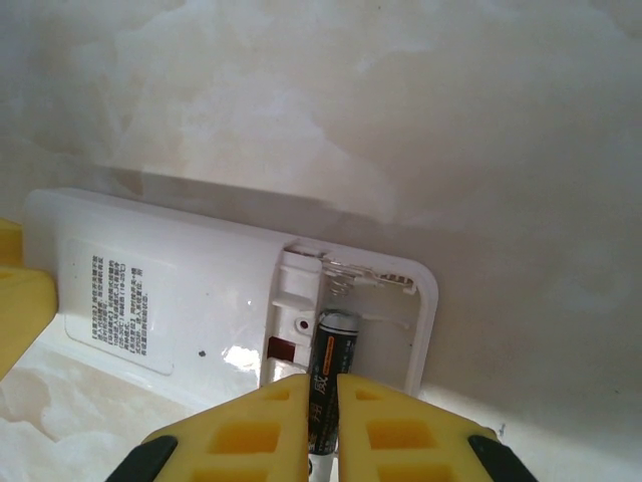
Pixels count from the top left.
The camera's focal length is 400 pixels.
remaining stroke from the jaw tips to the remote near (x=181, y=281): 18 mm
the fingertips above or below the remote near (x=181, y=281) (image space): below
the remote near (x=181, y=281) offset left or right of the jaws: 36 mm left
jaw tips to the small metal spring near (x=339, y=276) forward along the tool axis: 13 mm
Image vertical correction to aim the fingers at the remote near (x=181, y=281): up
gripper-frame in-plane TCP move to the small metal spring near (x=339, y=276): 4 mm right, then 25 mm up
